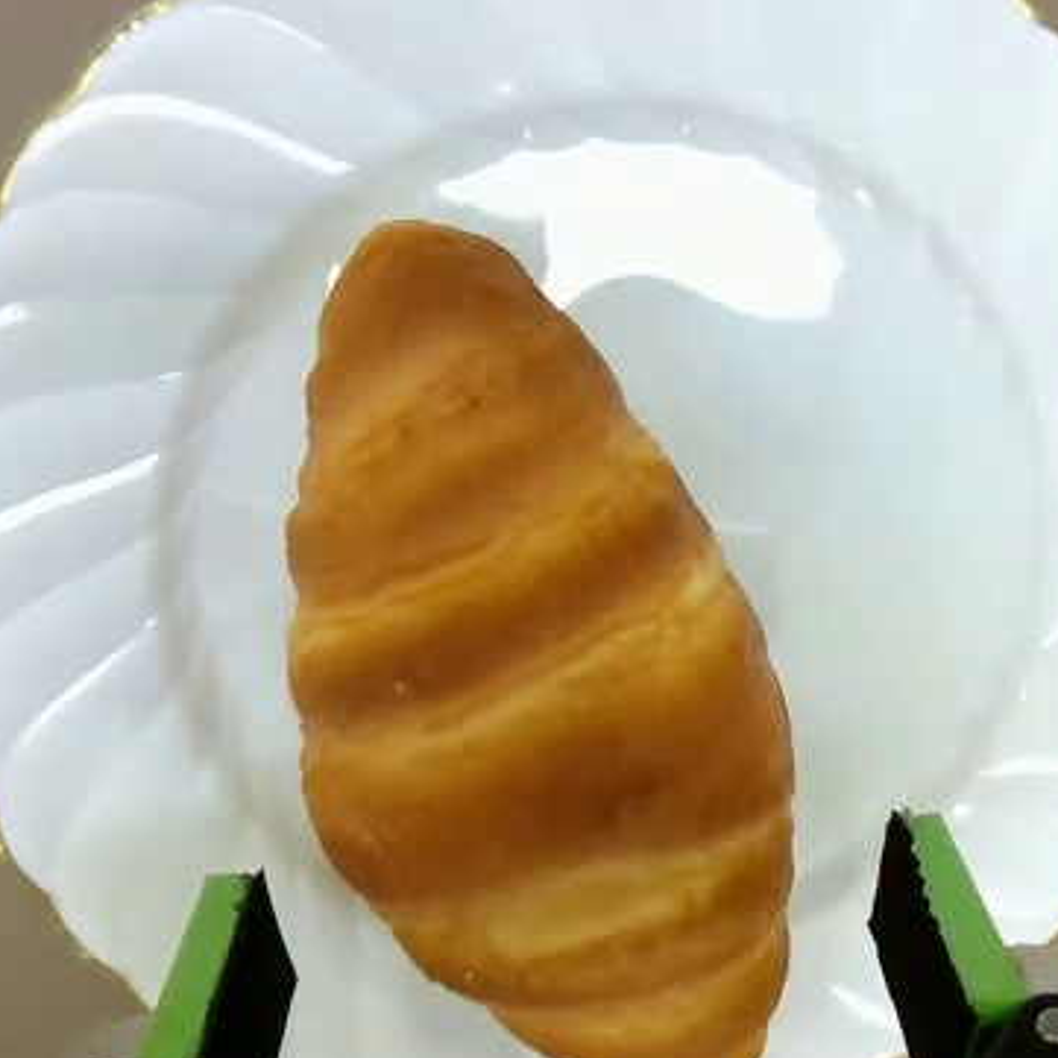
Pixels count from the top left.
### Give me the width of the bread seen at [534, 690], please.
About 2.6 inches.

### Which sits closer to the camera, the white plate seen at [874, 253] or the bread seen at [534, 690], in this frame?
The bread.

